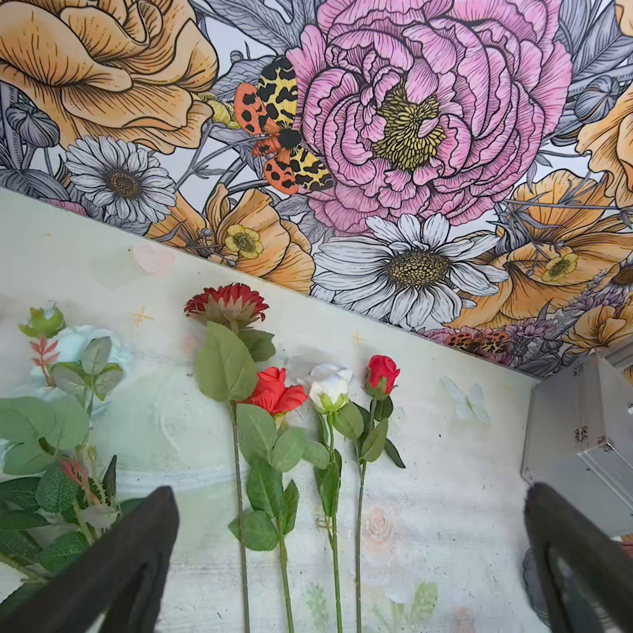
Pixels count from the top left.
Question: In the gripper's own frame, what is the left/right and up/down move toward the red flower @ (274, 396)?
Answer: left by 0.098 m, down by 0.192 m

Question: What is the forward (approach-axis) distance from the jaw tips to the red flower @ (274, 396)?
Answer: ~0.269 m

